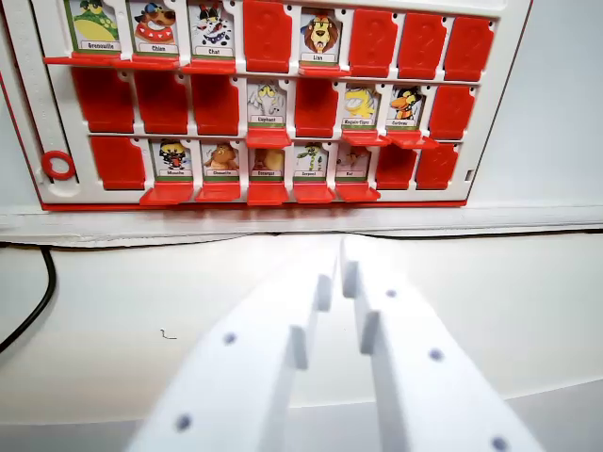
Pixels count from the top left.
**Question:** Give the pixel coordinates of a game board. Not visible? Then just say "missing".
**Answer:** (x=499, y=85)

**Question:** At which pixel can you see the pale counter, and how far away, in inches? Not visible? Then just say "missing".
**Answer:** (x=113, y=291), 9.2 inches

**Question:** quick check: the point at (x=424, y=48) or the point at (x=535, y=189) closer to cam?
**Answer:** point at (x=424, y=48)

